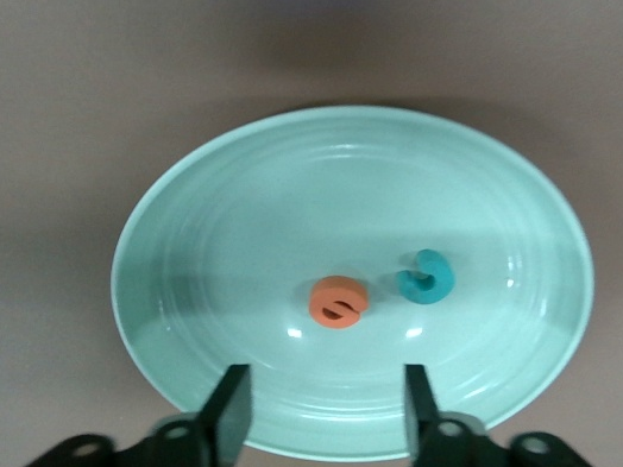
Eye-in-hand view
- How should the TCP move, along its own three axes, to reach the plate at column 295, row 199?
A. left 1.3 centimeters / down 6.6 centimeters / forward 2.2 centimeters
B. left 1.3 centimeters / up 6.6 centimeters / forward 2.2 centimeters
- B.
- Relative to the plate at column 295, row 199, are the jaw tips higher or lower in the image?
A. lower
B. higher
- A.
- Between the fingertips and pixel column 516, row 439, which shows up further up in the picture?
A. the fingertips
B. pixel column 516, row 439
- A.
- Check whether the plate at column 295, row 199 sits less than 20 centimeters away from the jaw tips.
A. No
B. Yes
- B.
